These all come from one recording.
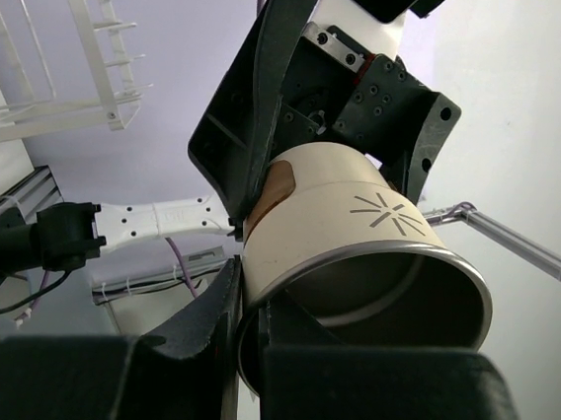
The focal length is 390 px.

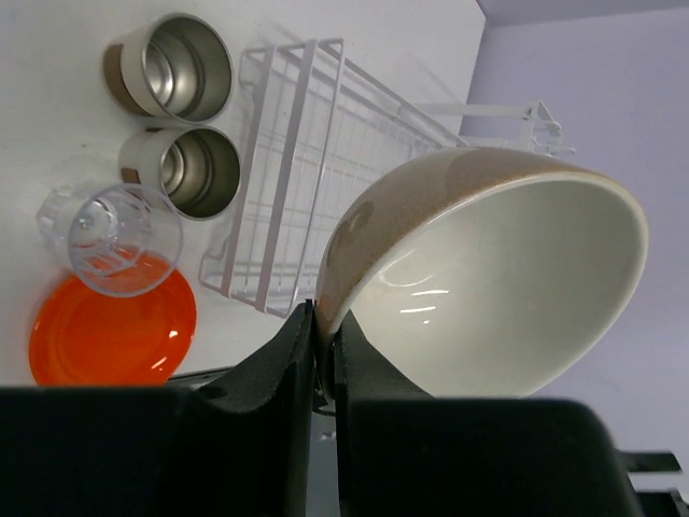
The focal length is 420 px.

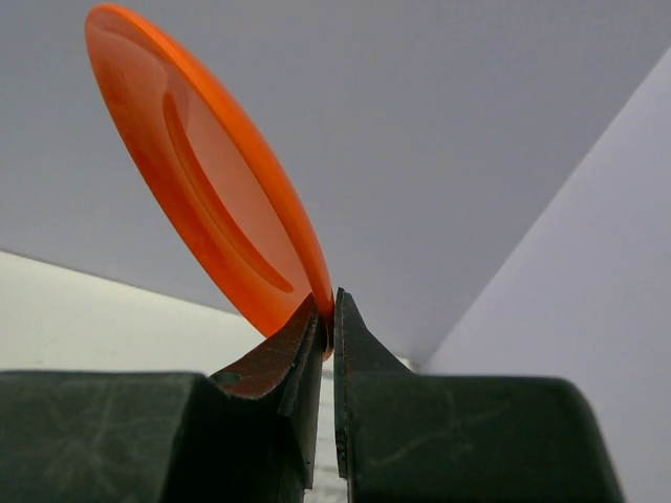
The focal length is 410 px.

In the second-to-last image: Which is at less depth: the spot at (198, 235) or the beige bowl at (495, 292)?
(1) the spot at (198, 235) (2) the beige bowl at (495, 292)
(2) the beige bowl at (495, 292)

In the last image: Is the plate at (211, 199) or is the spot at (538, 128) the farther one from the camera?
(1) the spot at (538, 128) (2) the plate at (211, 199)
(1) the spot at (538, 128)

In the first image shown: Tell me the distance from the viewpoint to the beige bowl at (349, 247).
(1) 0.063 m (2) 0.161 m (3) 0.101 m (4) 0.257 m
(3) 0.101 m

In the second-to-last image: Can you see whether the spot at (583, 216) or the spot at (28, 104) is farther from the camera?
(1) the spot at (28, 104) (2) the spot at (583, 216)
(1) the spot at (28, 104)

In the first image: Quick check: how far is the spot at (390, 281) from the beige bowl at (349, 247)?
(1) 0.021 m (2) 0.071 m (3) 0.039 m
(2) 0.071 m

